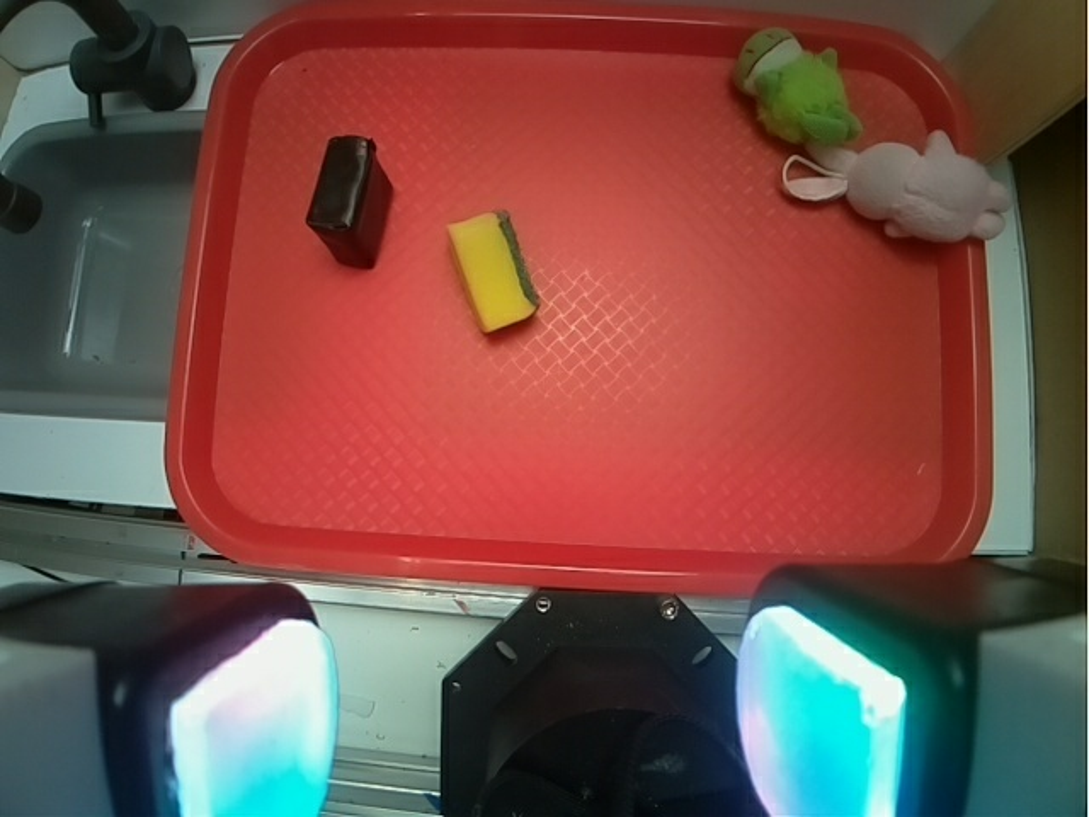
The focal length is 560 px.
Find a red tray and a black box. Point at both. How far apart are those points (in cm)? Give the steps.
Red tray: pixel (577, 545), depth ~ 28.2 cm
Black box: pixel (349, 199), depth ~ 26.6 cm
Difference across the image ~ 20.2 cm
Depth difference = 28.2 - 26.6 = 1.6 cm
Total distance = sqrt(difference across the image**2 + depth difference**2) = sqrt(20.2**2 + 1.6**2) = 20.3 cm
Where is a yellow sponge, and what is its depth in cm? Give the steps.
Position in the image: (494, 269)
Opposite edges: (474, 218), (512, 324)
Size in the image = sqrt((512 - 474)**2 + (324 - 218)**2) = 113 px
Real size ~ 5.6 cm
Depth = focal length * real size / size in the image = 560 * 5.6 / 113 = 27.8 cm
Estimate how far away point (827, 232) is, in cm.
29.3
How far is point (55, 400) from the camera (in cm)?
31.7
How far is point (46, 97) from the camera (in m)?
0.327
